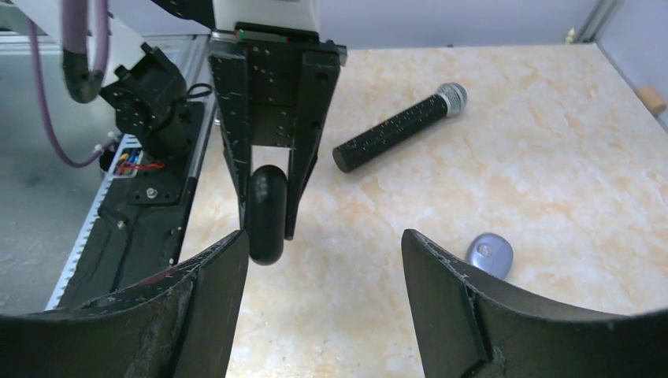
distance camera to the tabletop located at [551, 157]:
49.3 cm
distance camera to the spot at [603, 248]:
41.1 cm
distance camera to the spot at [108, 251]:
41.1 cm
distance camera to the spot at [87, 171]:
48.6 cm
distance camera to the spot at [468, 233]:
42.6 cm
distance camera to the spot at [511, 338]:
6.0 cm
